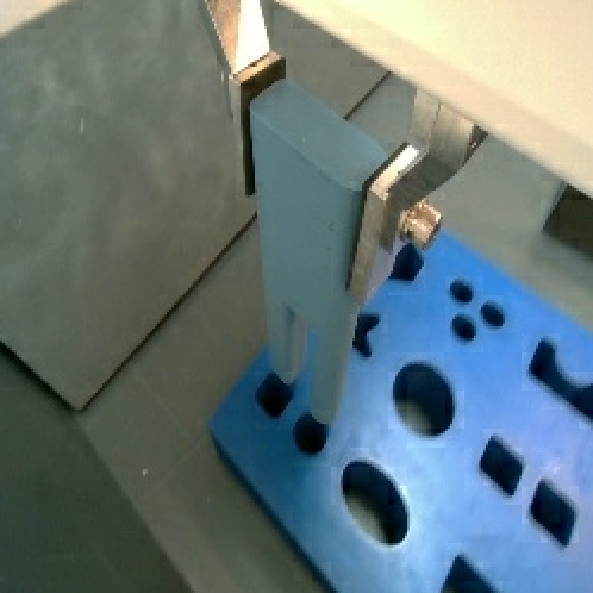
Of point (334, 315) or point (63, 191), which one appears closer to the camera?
point (334, 315)

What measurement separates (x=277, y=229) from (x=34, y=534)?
0.160 m

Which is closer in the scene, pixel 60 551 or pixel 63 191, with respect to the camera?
pixel 60 551

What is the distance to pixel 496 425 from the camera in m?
0.253

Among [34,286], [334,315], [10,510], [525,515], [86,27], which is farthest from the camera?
[86,27]

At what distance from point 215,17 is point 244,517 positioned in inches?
9.65

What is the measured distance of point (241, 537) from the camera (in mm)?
267

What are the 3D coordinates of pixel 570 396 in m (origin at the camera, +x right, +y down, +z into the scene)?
(0.200, 0.055, 0.275)

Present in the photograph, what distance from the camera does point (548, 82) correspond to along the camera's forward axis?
6.1 centimetres

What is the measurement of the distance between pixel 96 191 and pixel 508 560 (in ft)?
1.170

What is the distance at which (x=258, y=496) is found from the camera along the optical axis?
24.4cm

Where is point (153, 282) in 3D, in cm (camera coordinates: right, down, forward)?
(-13.2, -1.0, 34.0)

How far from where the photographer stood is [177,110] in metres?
0.351

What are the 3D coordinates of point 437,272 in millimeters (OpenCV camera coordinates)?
(116, -15, 310)

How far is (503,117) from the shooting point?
6.6 cm

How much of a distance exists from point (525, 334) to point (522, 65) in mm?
264

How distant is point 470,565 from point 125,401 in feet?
0.891

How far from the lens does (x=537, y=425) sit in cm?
25.3

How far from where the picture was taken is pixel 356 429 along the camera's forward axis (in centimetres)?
25.2

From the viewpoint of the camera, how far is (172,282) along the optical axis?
351 millimetres

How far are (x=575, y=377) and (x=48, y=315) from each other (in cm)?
39.8

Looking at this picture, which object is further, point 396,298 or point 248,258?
point 248,258

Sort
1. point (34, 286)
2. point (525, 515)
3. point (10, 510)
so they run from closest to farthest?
point (10, 510), point (525, 515), point (34, 286)
